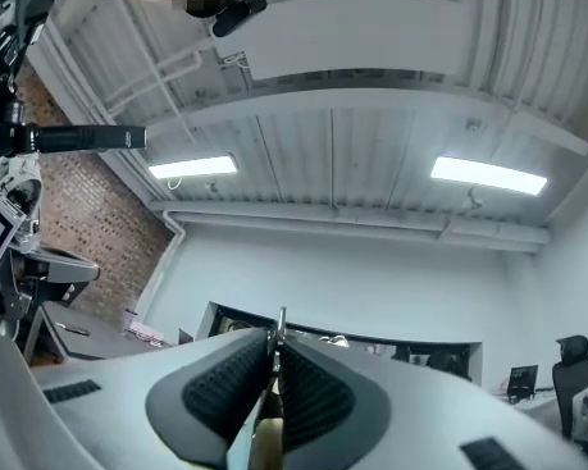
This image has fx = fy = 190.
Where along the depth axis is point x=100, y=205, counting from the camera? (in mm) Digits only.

1810

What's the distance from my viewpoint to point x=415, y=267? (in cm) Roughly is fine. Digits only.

229

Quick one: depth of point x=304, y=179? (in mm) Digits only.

2323

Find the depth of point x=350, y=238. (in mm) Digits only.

2630

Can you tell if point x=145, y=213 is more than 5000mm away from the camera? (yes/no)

No.

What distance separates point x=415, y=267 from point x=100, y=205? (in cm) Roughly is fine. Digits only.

417

